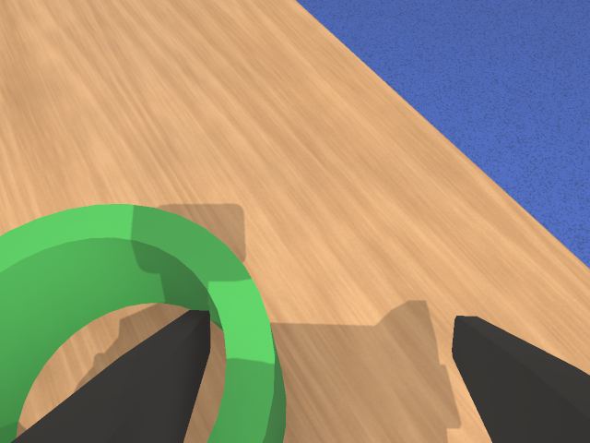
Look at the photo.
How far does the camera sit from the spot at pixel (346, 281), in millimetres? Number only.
173
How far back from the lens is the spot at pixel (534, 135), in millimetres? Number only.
1173
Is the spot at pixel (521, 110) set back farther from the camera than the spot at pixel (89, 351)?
Yep
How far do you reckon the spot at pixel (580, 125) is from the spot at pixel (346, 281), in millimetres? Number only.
1263
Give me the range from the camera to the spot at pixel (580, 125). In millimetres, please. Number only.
1185
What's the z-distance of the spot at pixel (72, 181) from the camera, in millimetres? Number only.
204
